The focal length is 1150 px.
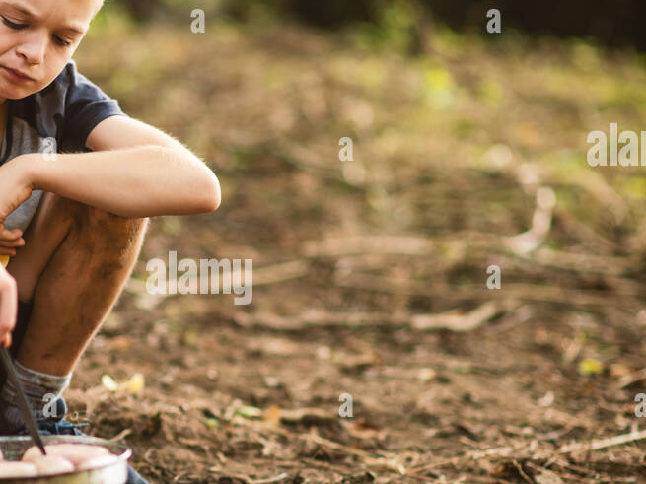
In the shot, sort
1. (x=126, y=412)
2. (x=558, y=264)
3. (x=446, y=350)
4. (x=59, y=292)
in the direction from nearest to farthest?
(x=59, y=292)
(x=126, y=412)
(x=446, y=350)
(x=558, y=264)

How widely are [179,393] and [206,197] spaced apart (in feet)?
4.32

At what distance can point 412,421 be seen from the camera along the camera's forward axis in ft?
12.9

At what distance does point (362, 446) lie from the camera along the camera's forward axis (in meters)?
3.68

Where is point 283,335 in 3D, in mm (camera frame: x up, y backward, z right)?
(-392, -4830, -165)

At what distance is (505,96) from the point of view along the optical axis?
28.4 feet

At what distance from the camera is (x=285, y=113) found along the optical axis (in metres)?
7.66

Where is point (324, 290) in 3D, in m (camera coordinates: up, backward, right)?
(-0.23, -5.43, 0.01)

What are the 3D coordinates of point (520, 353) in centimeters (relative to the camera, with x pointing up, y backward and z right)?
(-46, -478, 80)

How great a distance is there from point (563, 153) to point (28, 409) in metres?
5.68

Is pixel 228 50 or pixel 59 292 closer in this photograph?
pixel 59 292

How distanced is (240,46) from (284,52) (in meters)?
0.40

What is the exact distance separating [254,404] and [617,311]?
2.00 metres

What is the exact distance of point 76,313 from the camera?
285cm

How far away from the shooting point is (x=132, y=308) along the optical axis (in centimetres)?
495

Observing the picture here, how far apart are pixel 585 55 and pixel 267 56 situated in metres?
3.01

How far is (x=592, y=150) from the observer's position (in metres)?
7.38

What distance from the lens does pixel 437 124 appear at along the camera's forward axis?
25.8ft

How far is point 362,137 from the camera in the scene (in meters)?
7.47

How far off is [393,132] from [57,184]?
5.13 metres

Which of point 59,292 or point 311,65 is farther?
point 311,65

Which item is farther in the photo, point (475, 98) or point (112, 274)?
point (475, 98)

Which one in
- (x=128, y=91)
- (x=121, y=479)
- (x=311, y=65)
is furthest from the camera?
(x=311, y=65)
